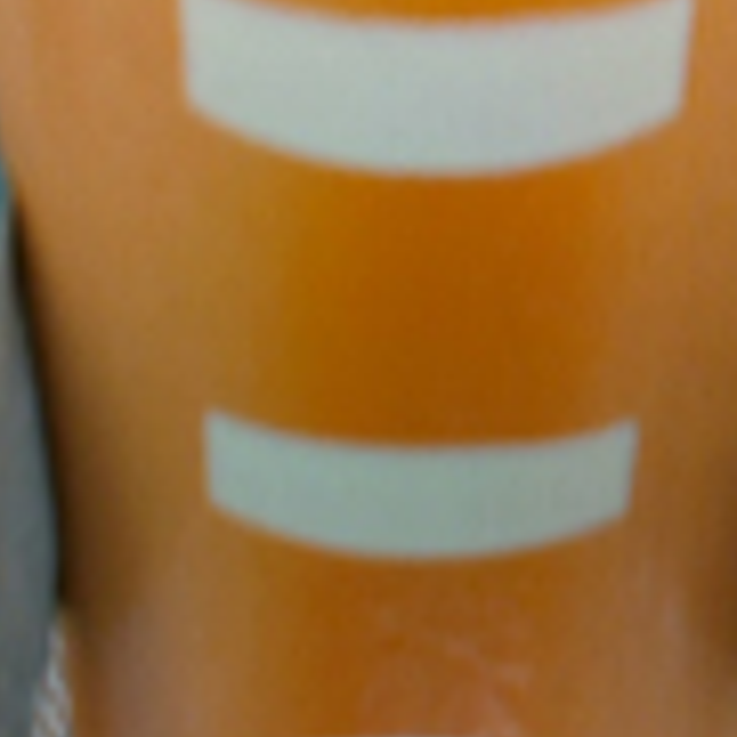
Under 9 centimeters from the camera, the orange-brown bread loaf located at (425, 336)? Yes.
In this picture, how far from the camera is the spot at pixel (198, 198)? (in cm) 7.0 centimeters.
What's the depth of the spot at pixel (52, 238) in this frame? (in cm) 7.9 centimeters.
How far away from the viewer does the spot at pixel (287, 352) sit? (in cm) 7.2 centimeters.
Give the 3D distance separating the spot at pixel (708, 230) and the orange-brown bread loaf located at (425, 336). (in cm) 2.1 centimeters.
